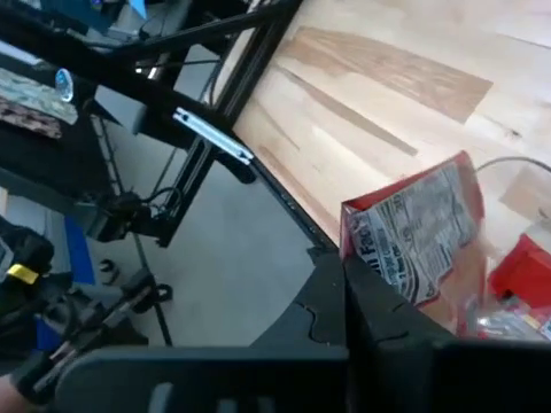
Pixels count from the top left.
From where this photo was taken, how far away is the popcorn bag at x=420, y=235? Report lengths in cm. about 13cm
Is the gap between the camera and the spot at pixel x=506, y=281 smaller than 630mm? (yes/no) yes
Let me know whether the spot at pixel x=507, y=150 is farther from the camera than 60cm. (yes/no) no
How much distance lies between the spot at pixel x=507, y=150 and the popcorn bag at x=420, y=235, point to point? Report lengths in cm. about 25cm
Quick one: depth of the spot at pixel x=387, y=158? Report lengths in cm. about 42cm
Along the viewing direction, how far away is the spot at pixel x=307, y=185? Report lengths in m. about 0.52m
